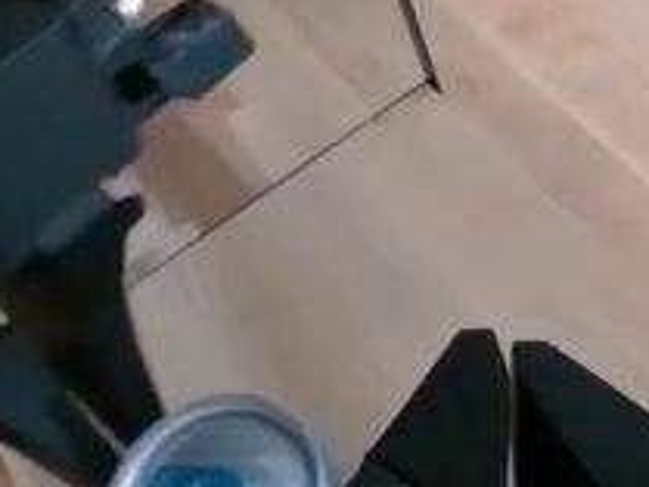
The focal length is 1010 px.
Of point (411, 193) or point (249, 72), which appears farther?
point (249, 72)

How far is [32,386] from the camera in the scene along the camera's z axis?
0.238 m

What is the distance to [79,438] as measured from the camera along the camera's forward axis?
249 millimetres

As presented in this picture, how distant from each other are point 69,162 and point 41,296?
5.7 cm

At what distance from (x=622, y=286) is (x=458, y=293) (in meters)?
0.076

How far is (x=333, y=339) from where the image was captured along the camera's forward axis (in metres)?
0.408

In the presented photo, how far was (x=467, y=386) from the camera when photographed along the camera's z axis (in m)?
0.089

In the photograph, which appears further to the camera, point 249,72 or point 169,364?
point 249,72

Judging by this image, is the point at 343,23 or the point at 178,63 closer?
the point at 178,63

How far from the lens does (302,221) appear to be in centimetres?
44.5

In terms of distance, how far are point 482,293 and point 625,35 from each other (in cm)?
18.1

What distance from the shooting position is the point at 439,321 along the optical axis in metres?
0.398

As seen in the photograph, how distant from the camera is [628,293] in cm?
42.1

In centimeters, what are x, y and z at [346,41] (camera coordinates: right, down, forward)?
(1.3, -11.3, 56.2)

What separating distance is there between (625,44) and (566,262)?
13.1 centimetres

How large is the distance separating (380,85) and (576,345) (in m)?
0.191

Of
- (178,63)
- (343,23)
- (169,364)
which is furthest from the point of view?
(343,23)

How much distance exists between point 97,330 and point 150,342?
0.187 meters

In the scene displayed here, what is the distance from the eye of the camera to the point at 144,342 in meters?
0.438

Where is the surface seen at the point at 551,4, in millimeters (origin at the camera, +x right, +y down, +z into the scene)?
(122, -128, 525)

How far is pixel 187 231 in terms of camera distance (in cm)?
52.2

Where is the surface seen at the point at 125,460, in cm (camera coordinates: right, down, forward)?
(-4.5, 5.0, 24.1)

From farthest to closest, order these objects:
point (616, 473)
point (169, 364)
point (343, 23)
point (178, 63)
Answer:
point (343, 23), point (169, 364), point (178, 63), point (616, 473)
